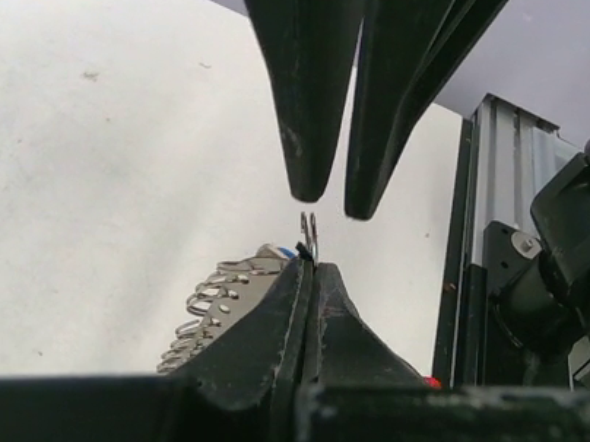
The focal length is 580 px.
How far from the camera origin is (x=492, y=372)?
15.15 inches

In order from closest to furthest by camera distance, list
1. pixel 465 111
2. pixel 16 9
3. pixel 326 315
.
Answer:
pixel 326 315, pixel 16 9, pixel 465 111

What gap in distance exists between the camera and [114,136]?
0.429 metres

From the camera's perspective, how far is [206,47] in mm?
533

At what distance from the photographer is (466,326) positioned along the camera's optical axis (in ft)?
1.350

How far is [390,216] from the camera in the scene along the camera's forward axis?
0.464 m

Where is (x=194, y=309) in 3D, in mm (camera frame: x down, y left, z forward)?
(54, 60, 353)

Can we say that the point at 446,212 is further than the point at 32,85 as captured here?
Yes

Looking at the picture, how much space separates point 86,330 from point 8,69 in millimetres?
229

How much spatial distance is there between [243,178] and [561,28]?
370 mm

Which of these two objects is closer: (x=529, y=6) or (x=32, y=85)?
(x=32, y=85)

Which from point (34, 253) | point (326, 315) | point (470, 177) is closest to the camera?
point (326, 315)

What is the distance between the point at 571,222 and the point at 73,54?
15.54 inches

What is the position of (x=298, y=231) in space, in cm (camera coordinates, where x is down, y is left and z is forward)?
(0.7, -0.3, 42.4)

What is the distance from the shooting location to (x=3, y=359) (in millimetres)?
306

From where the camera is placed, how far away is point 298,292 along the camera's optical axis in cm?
11.8

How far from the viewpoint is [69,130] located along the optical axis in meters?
0.419

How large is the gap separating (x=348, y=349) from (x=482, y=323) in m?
0.354

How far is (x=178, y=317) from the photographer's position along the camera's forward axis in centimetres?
35.1

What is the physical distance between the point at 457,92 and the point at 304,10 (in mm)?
568

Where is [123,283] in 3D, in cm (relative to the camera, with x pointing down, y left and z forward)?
(3.8, 10.3, 35.5)

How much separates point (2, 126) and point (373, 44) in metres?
0.366

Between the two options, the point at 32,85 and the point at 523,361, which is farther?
the point at 32,85
